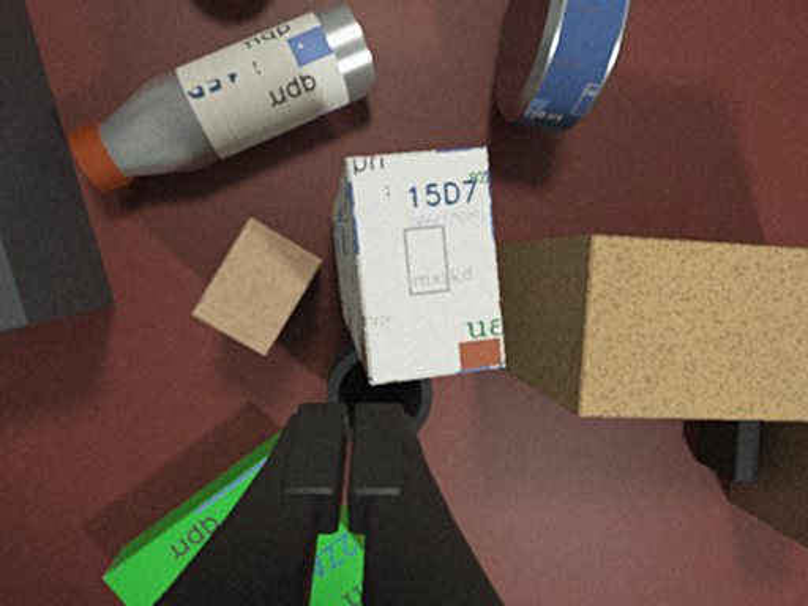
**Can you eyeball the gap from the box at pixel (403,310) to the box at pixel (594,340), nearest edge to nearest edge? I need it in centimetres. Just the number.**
4

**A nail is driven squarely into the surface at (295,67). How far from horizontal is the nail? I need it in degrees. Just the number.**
81

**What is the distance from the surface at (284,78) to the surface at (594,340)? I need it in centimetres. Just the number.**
18

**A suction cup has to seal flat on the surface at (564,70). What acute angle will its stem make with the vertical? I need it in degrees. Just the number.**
42

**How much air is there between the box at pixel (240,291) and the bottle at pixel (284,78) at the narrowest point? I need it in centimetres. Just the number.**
4

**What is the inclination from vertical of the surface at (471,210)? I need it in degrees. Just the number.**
90

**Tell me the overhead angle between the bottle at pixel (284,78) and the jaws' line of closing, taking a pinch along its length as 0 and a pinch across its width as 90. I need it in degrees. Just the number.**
26

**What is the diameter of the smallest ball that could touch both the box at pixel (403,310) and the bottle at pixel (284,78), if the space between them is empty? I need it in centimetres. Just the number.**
4

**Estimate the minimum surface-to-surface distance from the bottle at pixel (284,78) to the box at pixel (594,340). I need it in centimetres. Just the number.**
9

